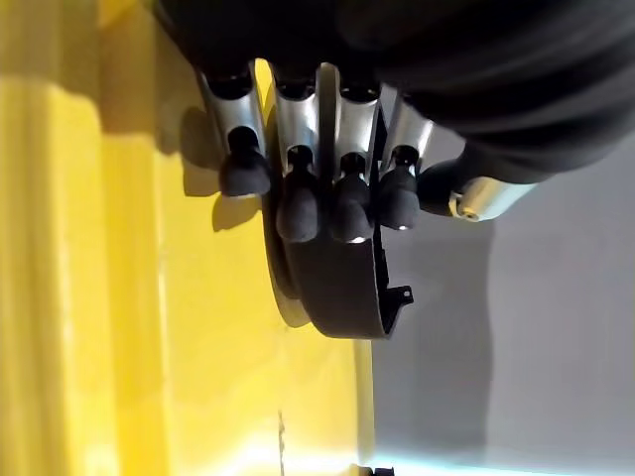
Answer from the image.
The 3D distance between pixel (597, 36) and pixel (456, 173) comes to 5.5 centimeters.
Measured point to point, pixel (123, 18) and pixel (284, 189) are 6.0 centimeters apart.
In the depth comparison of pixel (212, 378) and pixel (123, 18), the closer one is pixel (123, 18).
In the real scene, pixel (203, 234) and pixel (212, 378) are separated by 5.1 centimeters, point to point.
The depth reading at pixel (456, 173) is 9.4 centimeters.
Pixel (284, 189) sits 10.0 centimeters from the camera.
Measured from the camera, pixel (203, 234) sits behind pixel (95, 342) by 2.7 centimeters.
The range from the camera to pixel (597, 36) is 3.9 centimeters.
